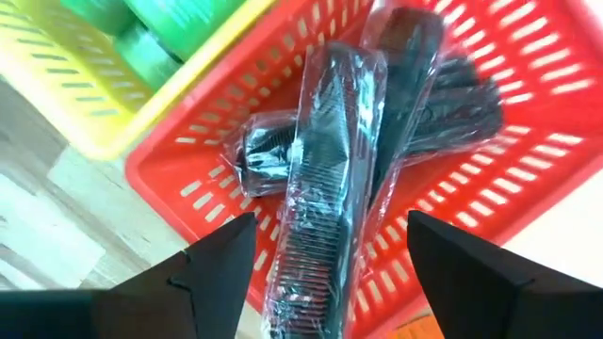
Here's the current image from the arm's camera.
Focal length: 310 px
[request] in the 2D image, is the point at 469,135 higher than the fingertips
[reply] Yes.
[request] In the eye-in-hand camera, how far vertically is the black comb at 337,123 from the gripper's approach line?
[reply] I'd say 1.4 in up.
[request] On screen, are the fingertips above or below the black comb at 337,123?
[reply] The fingertips appear below the black comb at 337,123 in the shot.
